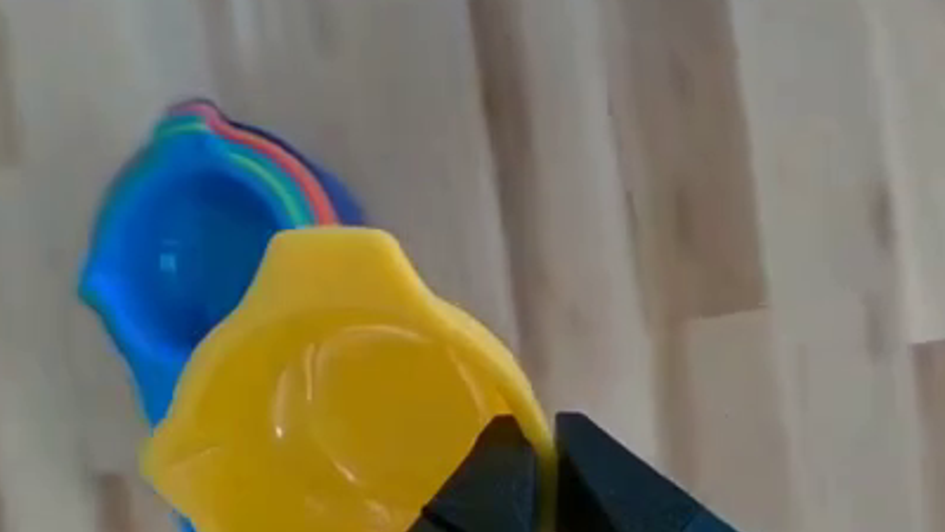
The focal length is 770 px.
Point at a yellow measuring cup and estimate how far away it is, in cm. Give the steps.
Position in the image: (348, 381)
Opposite edges: (145, 469), (507, 352)
Size in the image = √((507 - 145)² + (469 - 352)²) = 380 px
Physical size ≈ 5.3 cm
Distance = focal length × physical size / size in the image = 770 × 5.3 / 380 = 10.7 cm
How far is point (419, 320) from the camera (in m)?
0.11
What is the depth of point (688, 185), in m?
0.27
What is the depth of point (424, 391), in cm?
11.4
